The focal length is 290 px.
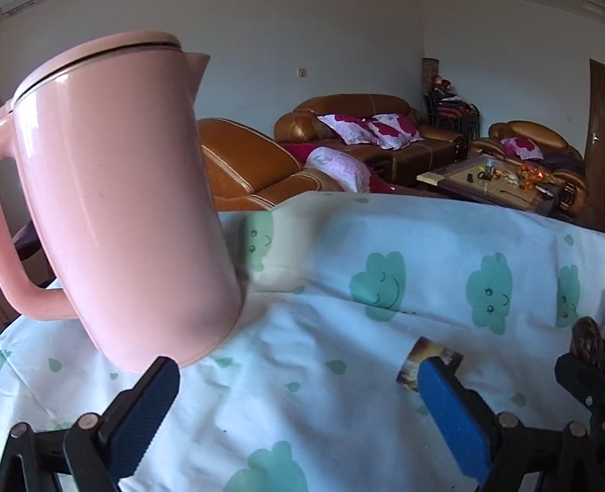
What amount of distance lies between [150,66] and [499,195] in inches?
65.39

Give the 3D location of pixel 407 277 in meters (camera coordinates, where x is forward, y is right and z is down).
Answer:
(0.218, 0.083, 0.023)

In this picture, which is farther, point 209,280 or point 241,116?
point 241,116

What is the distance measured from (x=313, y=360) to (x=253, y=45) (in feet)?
8.38

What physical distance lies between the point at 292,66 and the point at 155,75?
8.810ft

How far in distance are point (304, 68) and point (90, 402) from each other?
2.88 meters

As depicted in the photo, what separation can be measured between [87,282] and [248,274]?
14.7cm

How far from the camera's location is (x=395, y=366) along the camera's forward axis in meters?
0.17

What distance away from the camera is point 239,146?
1.02m

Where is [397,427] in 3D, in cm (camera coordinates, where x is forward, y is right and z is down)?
(13.1, 5.4, 9.9)

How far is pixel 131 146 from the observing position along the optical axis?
0.411ft

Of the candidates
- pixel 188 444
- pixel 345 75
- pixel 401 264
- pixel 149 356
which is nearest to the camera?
pixel 188 444

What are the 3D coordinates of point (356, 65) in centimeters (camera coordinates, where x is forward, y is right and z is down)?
(276.5, 60.7, -205.3)

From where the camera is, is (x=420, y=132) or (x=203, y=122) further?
(x=420, y=132)

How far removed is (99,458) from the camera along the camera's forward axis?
4.0 cm

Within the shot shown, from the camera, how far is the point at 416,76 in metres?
3.54

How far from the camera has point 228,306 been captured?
0.21m

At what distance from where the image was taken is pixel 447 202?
243mm

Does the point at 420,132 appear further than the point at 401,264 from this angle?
Yes

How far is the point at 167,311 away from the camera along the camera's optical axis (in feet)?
0.55

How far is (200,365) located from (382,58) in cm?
386.0

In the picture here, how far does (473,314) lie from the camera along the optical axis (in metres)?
0.20

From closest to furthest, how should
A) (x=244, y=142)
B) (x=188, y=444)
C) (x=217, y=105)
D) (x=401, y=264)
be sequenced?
1. (x=188, y=444)
2. (x=401, y=264)
3. (x=244, y=142)
4. (x=217, y=105)
